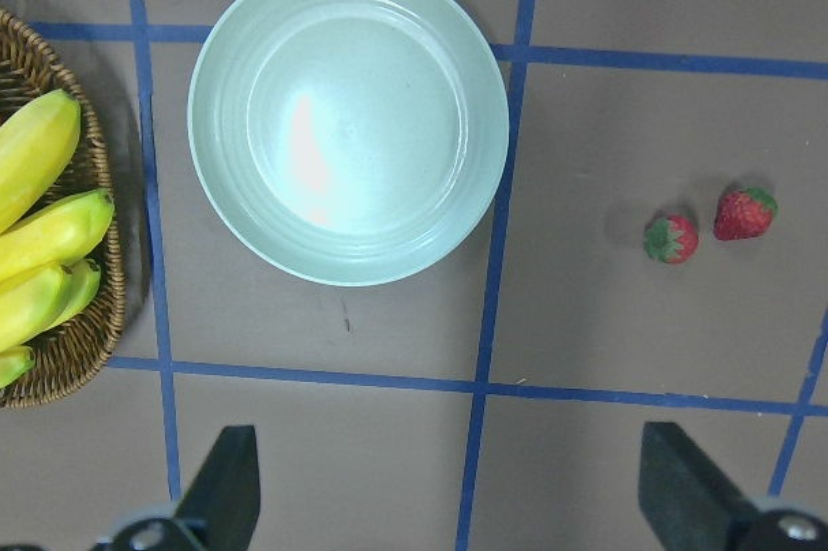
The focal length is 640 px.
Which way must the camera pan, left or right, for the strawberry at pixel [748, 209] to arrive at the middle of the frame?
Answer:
Right.
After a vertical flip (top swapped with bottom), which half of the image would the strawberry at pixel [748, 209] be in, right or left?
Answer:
Right.
